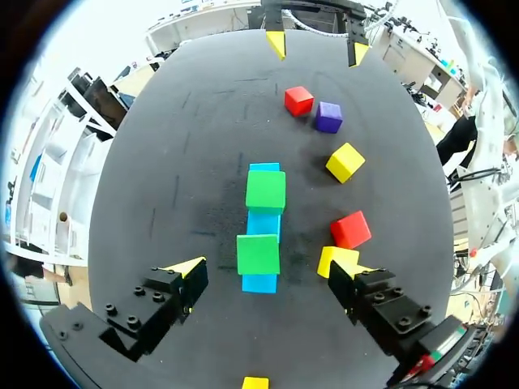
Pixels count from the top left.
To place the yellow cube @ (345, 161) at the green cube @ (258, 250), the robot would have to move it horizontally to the left in the image.
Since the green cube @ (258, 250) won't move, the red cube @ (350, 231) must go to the left in the image to meet it.
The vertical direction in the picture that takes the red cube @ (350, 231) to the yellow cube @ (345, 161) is up.
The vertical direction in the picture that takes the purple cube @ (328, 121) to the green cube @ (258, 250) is down.
